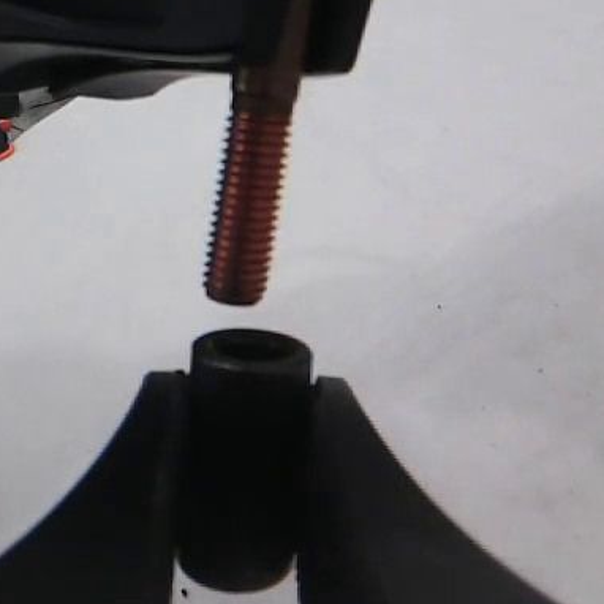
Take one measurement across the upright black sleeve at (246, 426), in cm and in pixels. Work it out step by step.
True size ≈ 3.7 cm
Endpoints: (229, 592), (256, 331)
Size in the image = √((256 − 229)² + (592 − 331)²) = 262 px
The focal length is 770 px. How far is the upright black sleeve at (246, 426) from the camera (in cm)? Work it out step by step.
Depth = focal length × true size / size in the image = 770 × 3.7 / 262 = 10.9 cm
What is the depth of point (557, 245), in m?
0.33
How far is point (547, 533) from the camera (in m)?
0.25
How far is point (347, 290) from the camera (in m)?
0.36
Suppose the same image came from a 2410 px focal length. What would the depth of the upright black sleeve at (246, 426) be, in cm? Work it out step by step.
Depth = focal length × true size / size in the image = 2410 × 3.7 / 262 = 34.0 cm
